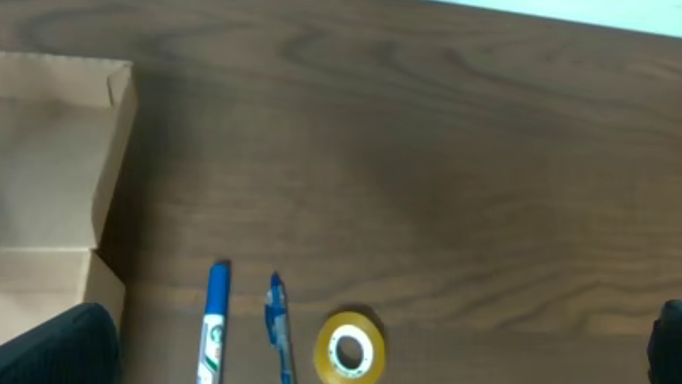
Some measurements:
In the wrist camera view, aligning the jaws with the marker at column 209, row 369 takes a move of twelve centimetres left and twenty-four centimetres down.
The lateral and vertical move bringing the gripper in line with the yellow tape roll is three centimetres left and twenty-five centimetres down.
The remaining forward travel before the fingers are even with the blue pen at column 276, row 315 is twenty-six centimetres.
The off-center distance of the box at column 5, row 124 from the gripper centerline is twenty-seven centimetres left.
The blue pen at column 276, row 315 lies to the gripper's left.
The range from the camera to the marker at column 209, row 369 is thirty-nine centimetres.
